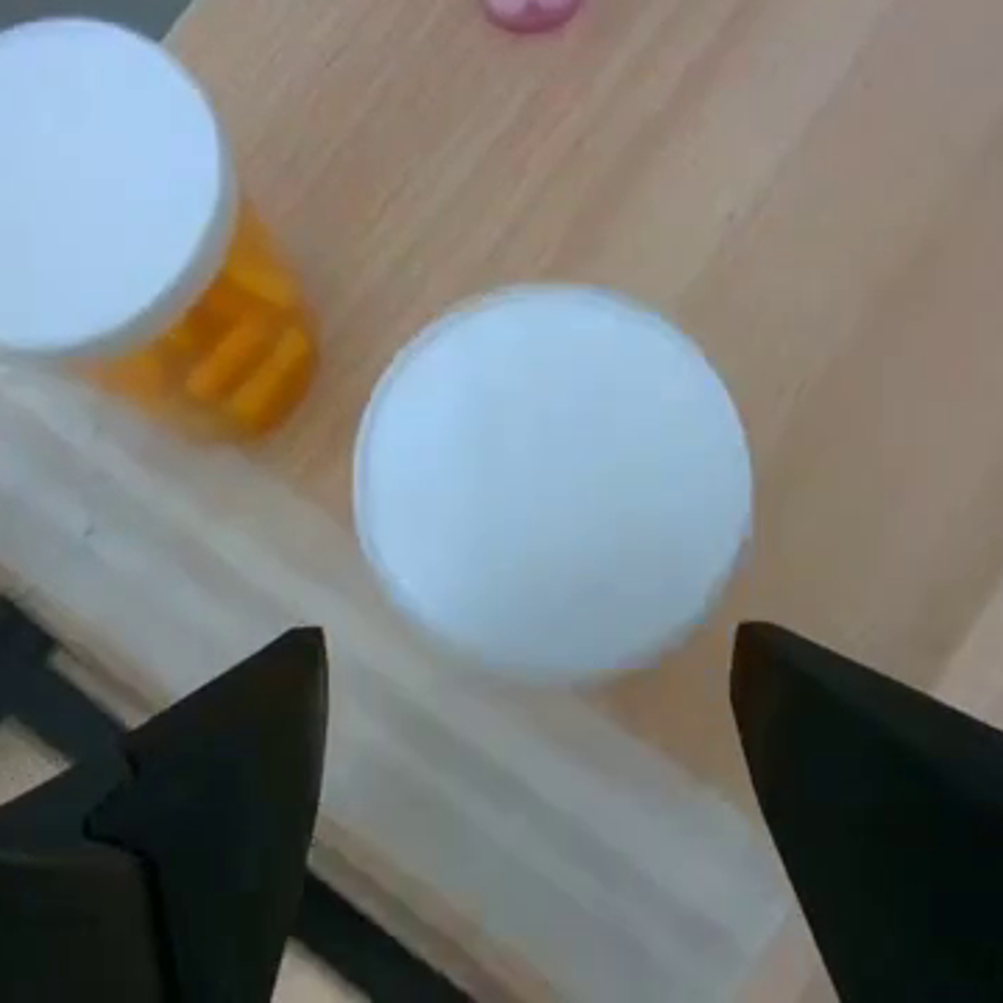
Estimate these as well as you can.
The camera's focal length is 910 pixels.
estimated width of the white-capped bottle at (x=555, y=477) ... 4.4 cm
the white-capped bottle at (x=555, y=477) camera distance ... 10.1 cm
